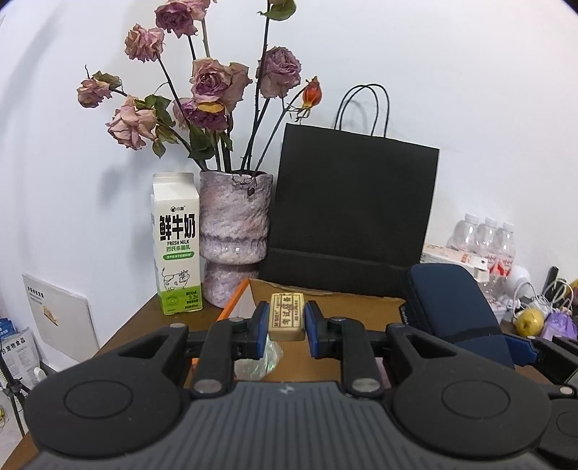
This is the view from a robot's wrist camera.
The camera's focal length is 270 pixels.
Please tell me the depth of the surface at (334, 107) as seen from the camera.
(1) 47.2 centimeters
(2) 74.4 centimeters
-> (1)
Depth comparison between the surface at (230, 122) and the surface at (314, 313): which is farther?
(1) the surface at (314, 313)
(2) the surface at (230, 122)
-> (2)
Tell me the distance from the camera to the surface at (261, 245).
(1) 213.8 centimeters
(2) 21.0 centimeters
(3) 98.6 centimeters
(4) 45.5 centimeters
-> (4)
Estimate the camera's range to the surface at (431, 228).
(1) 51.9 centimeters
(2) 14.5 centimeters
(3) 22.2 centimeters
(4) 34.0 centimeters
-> (1)
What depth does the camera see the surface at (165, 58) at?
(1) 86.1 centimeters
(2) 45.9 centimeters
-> (2)
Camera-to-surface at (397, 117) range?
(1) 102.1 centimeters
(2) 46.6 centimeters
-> (2)
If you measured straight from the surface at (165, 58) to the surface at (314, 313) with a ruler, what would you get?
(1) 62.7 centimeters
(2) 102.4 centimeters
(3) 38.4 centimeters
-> (1)
